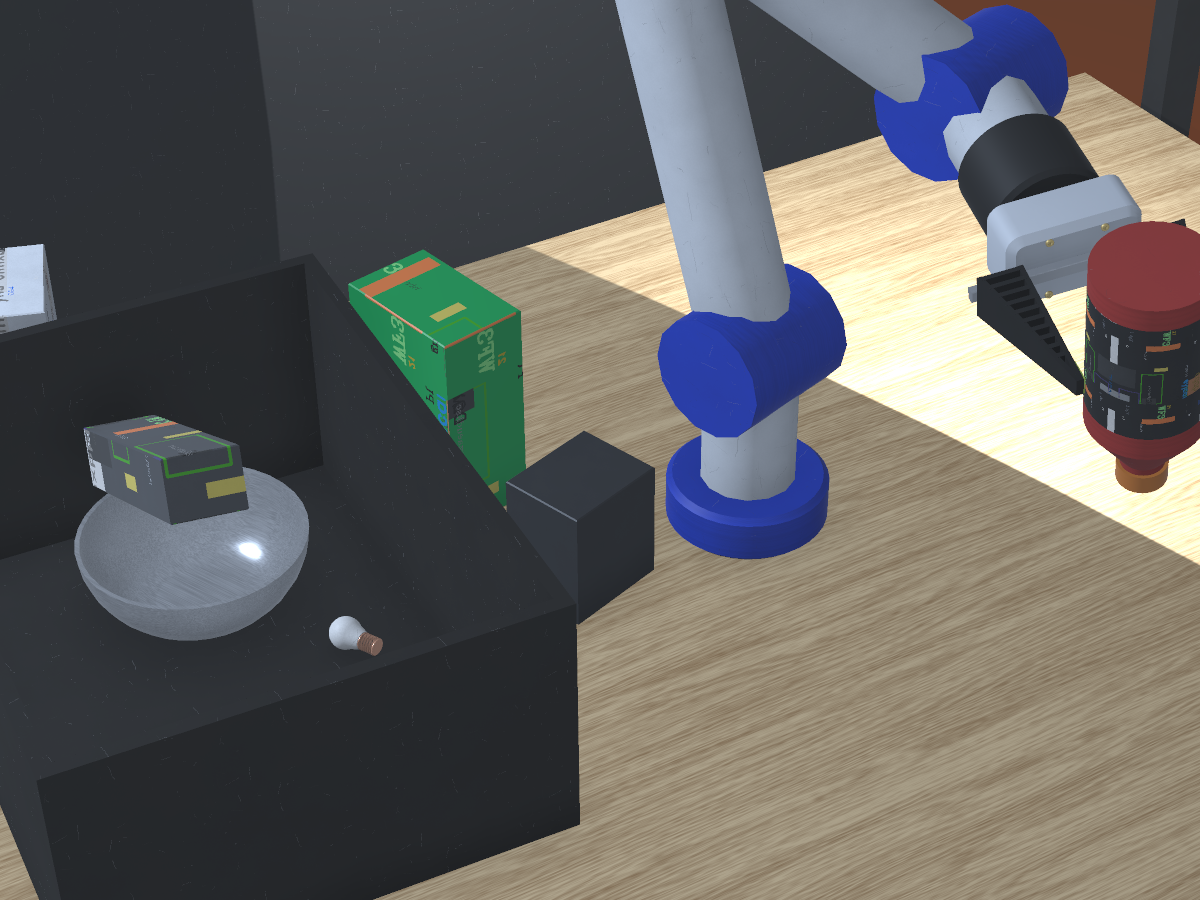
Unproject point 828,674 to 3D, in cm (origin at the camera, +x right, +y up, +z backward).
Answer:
(14.4, -14.1, -151.0)

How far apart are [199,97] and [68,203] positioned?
140 millimetres

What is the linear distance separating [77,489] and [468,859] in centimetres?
40.8

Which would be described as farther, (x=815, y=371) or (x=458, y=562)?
(x=815, y=371)

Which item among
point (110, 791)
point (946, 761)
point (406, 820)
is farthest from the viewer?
point (946, 761)

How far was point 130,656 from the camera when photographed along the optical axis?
1.524 meters

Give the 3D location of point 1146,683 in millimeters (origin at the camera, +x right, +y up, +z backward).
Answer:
(342, -146, -1501)

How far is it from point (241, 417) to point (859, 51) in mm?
486

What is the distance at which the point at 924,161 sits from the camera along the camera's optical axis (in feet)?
4.936

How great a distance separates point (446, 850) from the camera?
136.7 centimetres

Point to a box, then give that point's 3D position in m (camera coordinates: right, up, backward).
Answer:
(588, 518), at (-0.007, -0.043, -1.506)

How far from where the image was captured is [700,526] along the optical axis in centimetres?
159.4

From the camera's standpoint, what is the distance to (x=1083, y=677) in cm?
150.6

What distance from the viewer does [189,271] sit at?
208.6cm

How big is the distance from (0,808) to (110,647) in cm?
14.6

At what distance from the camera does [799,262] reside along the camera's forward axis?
6.216ft

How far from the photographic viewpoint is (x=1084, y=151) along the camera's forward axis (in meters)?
2.031

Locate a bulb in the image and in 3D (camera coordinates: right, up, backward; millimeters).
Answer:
(353, 636), at (-155, -118, -1513)

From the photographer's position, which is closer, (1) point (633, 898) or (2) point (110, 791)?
(2) point (110, 791)
